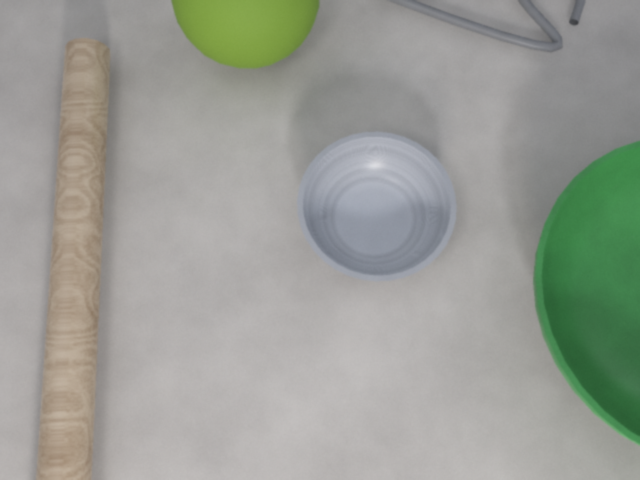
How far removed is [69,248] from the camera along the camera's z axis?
1.153 feet

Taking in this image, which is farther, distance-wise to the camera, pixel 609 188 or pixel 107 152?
pixel 107 152

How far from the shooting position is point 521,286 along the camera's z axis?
0.37m

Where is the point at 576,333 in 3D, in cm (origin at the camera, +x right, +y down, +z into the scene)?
(13.1, 4.8, 35.7)

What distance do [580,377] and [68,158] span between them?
283 mm

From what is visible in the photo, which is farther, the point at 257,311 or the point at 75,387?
the point at 257,311

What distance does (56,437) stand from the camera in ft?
1.06

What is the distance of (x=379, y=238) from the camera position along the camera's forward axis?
0.38 metres

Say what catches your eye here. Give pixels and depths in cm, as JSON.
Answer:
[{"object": "bowl", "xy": [376, 206], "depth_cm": 38.2}]

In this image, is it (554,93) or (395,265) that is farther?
(554,93)

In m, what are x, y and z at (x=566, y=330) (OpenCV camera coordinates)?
(0.125, 0.046, 0.353)

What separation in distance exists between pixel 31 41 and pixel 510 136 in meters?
0.29

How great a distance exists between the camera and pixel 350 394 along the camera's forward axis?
35.6cm

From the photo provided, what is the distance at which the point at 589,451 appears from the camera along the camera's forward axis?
348mm

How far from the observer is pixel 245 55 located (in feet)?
1.21

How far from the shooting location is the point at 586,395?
1.027ft

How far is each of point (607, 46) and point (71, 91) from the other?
0.31 m

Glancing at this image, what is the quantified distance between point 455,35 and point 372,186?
0.370 feet
